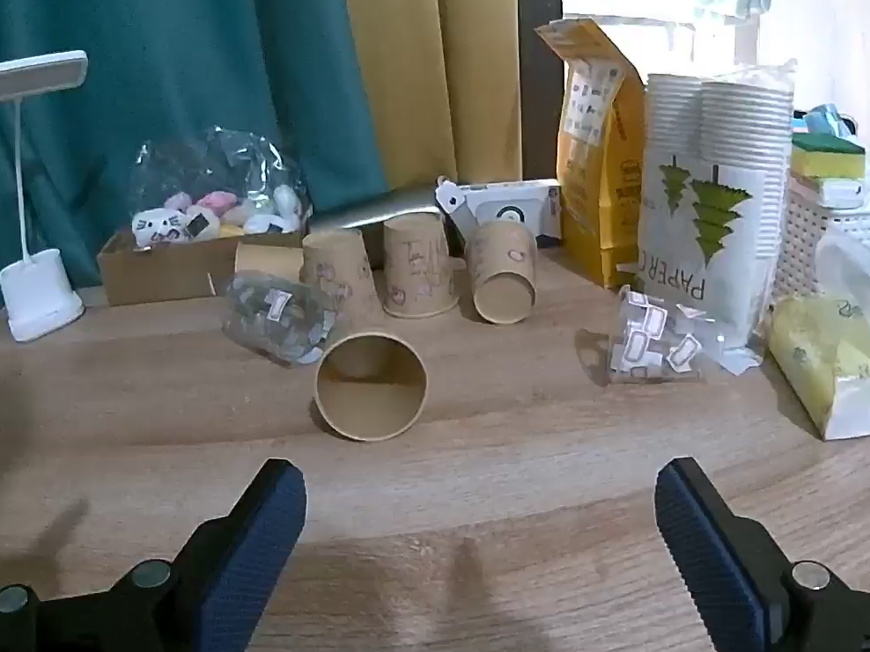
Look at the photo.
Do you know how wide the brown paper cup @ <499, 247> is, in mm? Something like 54 millimetres.
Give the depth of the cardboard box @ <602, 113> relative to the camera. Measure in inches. Estimated at 18.5 inches.
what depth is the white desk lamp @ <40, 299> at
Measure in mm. About 494 millimetres.
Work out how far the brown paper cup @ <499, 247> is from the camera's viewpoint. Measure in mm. It's 473 millimetres away.
